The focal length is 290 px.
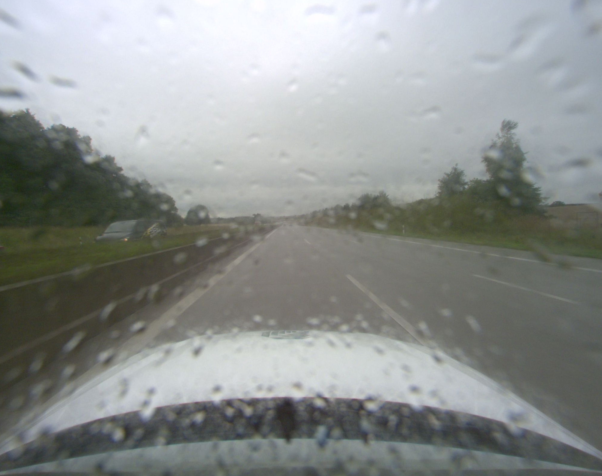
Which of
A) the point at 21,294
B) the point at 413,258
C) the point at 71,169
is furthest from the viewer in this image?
the point at 71,169

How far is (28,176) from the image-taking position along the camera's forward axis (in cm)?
4717

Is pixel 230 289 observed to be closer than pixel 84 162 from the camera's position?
Yes

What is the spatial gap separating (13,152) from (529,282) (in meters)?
62.9

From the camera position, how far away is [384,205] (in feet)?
235

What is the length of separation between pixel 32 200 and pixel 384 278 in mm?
56671

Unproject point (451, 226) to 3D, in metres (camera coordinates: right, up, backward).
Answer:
(15.39, 1.25, -31.32)

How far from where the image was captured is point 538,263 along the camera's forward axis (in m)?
10.5

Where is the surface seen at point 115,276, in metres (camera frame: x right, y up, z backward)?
(-3.02, -0.62, -4.57)

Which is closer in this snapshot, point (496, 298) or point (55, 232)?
point (496, 298)

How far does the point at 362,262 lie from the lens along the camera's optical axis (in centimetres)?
1101

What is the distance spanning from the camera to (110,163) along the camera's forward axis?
227ft

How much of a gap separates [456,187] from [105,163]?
254ft

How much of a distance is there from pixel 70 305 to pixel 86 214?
195ft

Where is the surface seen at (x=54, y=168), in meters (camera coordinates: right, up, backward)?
(-47.87, 13.31, -52.63)

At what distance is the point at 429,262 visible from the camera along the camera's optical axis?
10857 mm

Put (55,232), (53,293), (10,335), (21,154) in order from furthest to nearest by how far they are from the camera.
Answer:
(21,154)
(55,232)
(53,293)
(10,335)

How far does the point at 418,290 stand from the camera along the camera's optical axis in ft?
21.7

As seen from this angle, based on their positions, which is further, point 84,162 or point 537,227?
point 84,162

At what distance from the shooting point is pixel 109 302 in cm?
442

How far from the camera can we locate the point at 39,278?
3.33 metres

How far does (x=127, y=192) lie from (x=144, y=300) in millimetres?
83703

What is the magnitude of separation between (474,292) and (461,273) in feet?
7.95
